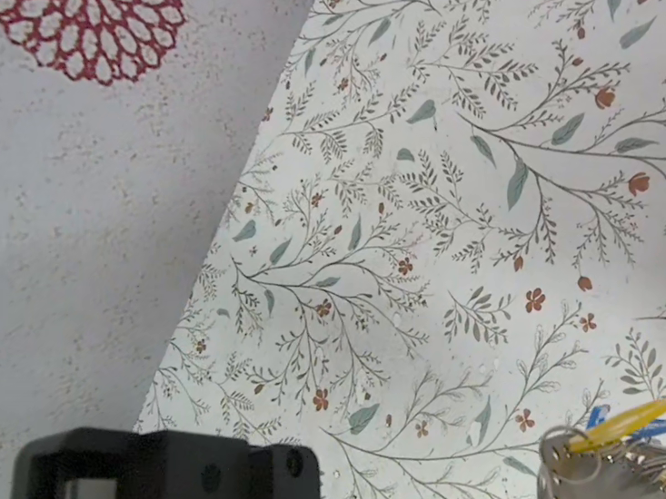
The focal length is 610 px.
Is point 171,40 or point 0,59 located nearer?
point 0,59

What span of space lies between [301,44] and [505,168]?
326 mm

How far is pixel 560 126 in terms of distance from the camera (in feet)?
1.441

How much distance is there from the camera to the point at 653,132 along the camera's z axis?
38.2 centimetres

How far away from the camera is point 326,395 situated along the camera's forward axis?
52.6cm

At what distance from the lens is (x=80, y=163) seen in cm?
69.7

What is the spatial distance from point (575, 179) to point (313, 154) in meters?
0.292

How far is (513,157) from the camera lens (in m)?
0.462

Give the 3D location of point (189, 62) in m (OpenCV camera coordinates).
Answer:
(-0.136, -0.182, 0.736)

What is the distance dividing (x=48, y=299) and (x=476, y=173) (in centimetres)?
44.4

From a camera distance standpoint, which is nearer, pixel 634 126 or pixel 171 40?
pixel 634 126

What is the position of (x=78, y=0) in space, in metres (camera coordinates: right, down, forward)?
(-0.212, -0.208, 0.668)

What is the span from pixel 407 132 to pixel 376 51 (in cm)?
10.6

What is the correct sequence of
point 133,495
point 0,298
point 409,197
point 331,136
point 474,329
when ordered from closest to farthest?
point 133,495 → point 474,329 → point 409,197 → point 331,136 → point 0,298

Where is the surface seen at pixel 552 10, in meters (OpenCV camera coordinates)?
(0.177, -0.184, 0.480)

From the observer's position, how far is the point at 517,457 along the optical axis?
38.4 centimetres

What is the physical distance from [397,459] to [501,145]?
0.792ft

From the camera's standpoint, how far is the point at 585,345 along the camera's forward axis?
1.224ft

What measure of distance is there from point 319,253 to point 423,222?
117 millimetres

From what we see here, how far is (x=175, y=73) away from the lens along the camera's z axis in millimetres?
728

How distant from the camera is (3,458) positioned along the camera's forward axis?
70.8 cm

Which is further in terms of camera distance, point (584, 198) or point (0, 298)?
point (0, 298)

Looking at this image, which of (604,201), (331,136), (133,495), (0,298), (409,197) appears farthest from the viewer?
(0,298)
